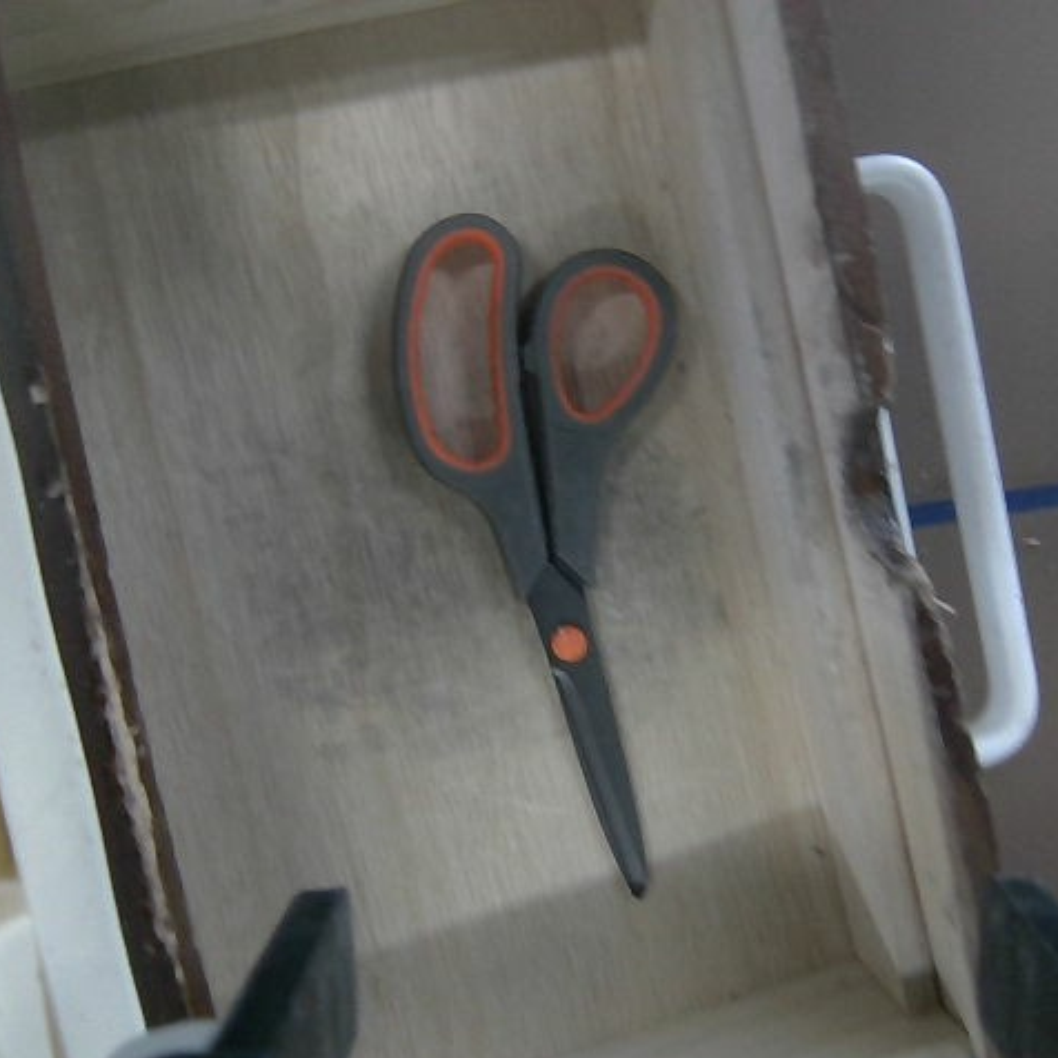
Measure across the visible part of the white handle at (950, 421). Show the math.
Physical span ≈ 15.9 cm
Opposite edges: (898, 156), (1016, 749)
Apparent span = √((1016 - 898)² + (749 - 156)²) = 605 px
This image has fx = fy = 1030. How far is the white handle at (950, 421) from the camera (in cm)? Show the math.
Depth = focal length · physical span / apparent span = 1030 · 15.9 / 605 = 27.1 cm
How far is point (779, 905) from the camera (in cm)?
31.0
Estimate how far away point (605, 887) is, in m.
0.303
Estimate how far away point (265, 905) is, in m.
0.289
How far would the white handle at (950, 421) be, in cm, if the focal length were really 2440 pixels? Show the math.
Depth = focal length · physical span / apparent span = 2440 · 15.9 / 605 = 64.1 cm
